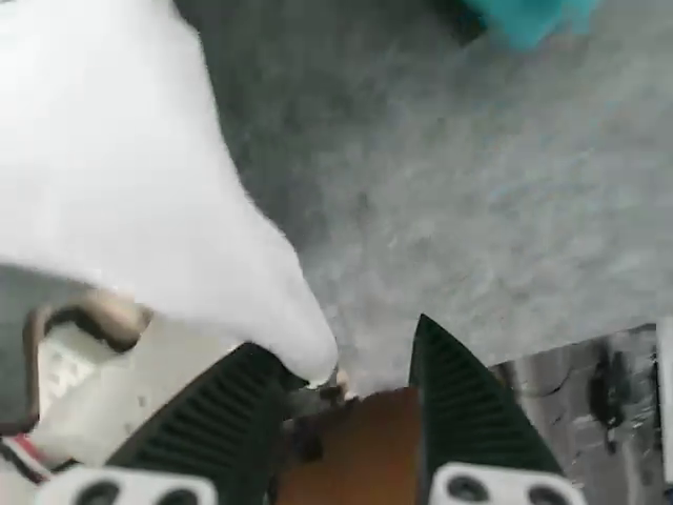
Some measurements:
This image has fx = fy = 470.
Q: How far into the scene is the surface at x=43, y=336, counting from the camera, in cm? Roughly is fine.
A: 22
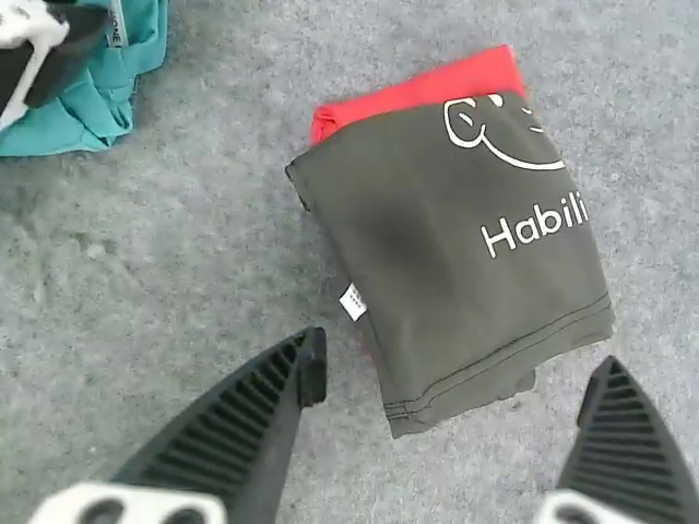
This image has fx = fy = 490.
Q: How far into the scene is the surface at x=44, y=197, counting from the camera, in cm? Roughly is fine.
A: 25
